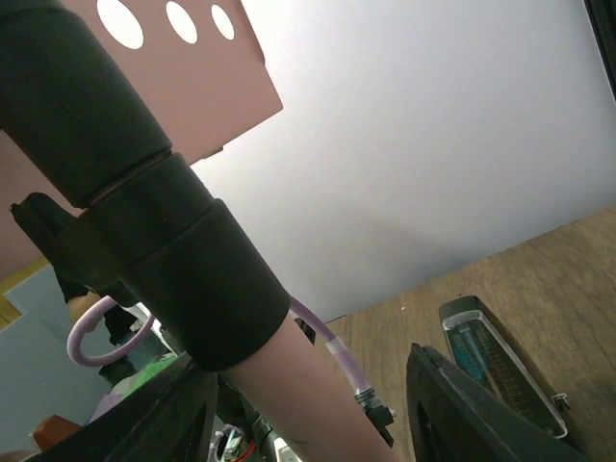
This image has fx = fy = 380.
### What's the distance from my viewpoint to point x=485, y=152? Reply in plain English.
The depth of point x=485, y=152 is 27.6 inches.

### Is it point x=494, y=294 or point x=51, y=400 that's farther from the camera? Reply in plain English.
Of point x=494, y=294 and point x=51, y=400, the more distant from the viewpoint is point x=51, y=400.

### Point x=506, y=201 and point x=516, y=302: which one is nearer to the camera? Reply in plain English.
Out of point x=506, y=201 and point x=516, y=302, closest to the camera is point x=516, y=302.

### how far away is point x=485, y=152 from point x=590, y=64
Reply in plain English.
Taking depth into account, point x=590, y=64 and point x=485, y=152 are 8.1 inches apart.

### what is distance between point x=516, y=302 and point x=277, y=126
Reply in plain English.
The straight-line distance between point x=516, y=302 and point x=277, y=126 is 20.6 inches.

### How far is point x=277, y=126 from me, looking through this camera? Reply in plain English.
The z-distance from the camera to point x=277, y=126 is 29.1 inches.

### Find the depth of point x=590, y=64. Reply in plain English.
Point x=590, y=64 is at a depth of 24.4 inches.

